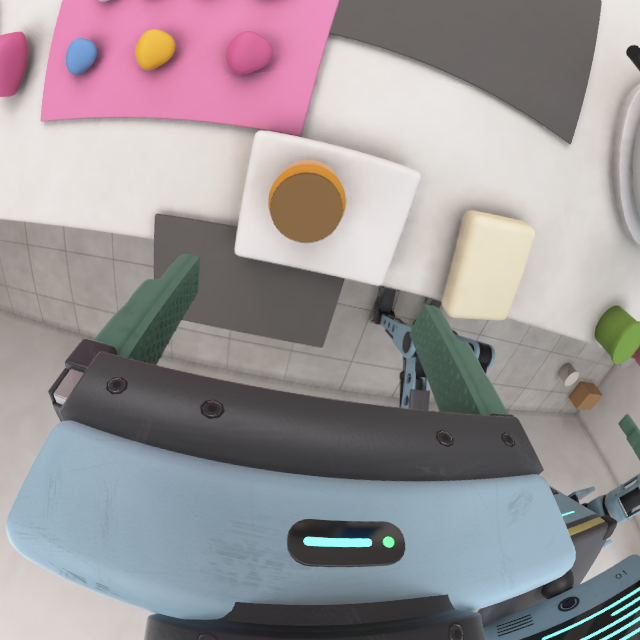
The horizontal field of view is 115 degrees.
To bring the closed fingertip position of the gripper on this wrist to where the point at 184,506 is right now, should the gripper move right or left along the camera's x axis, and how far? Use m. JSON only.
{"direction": "left", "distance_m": 0.017}

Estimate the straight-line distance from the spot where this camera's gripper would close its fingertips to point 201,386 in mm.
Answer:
97

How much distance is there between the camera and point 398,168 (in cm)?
33.0

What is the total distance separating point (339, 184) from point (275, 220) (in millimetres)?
70

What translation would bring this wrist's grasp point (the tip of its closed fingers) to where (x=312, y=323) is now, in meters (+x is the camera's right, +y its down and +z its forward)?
(-0.008, 0.017, 0.362)

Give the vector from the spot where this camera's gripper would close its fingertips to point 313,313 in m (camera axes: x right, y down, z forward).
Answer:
(-0.006, 0.001, 0.351)

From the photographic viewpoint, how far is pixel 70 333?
4.623 ft

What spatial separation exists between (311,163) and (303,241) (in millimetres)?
80

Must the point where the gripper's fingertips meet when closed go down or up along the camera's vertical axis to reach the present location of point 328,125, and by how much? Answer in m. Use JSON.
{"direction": "up", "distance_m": 0.241}

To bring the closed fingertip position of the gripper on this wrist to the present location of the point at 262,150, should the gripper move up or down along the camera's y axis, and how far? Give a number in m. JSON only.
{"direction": "up", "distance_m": 0.178}

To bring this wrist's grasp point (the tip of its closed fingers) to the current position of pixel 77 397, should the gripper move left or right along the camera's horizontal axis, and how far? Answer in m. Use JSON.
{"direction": "left", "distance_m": 0.043}

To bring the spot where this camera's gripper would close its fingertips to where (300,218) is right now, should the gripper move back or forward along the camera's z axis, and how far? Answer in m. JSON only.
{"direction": "forward", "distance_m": 0.122}

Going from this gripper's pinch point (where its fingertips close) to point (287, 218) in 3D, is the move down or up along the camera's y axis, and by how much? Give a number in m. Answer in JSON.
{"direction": "up", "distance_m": 0.080}

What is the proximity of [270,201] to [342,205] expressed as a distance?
0.226 feet

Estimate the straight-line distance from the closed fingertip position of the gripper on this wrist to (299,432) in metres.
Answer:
0.099

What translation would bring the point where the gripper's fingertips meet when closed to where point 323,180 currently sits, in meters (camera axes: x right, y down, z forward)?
(0.007, -0.109, 0.103)

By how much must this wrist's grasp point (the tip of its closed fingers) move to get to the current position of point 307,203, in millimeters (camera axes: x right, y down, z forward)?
(-7, -91, 114)

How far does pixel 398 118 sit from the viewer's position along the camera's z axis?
1.158 feet

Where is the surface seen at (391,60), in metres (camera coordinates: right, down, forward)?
(0.092, -0.334, 0.308)

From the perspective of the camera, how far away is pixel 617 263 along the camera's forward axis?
0.458 m
